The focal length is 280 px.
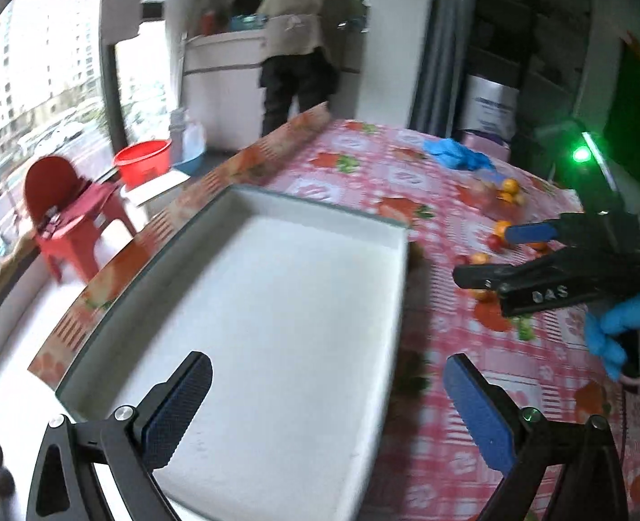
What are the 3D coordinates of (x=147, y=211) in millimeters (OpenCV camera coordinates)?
(-789, -230, 1085)

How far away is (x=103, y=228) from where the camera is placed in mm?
844

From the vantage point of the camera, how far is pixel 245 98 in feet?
4.710

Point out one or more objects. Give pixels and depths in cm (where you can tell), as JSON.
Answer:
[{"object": "red chair", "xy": [66, 217]}, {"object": "person", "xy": [301, 55], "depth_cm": 101.1}, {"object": "red basin", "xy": [142, 158], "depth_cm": 112.8}]

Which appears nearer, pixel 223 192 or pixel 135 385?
pixel 135 385

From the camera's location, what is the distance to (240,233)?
30.2 centimetres

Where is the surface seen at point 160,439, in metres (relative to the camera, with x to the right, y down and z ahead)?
(-0.048, 0.052, 0.060)

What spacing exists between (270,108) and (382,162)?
1009mm

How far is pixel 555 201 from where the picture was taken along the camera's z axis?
50.2 centimetres

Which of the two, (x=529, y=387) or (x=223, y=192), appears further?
(x=223, y=192)

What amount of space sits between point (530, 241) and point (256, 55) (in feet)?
5.374

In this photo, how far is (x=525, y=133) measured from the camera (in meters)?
1.335

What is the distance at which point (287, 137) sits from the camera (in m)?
0.505

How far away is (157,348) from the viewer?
19.1 centimetres

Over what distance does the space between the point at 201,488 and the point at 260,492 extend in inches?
1.55

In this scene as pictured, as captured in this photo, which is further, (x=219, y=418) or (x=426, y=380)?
(x=426, y=380)

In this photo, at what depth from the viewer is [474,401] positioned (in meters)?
0.075

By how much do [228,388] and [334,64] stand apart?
56.05 inches
